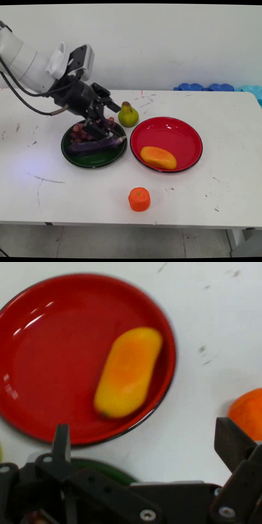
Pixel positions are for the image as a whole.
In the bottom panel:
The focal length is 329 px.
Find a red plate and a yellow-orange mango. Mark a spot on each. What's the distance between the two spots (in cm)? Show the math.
Red plate: at (43, 366), depth ≈ 43.5 cm
Yellow-orange mango: at (128, 370), depth ≈ 36.7 cm
Difference in the image plane ≈ 10.4 cm
Depth difference = 43.5 − 36.7 = 6.8 cm
Distance = √(difference in the image plane² + depth difference²) = √(10.4² + 6.8²) = 12.4 cm
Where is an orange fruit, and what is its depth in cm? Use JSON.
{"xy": [248, 412], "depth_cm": 34.9}
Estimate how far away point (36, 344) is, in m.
0.449
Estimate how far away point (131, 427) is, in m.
0.368
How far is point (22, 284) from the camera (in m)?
0.510
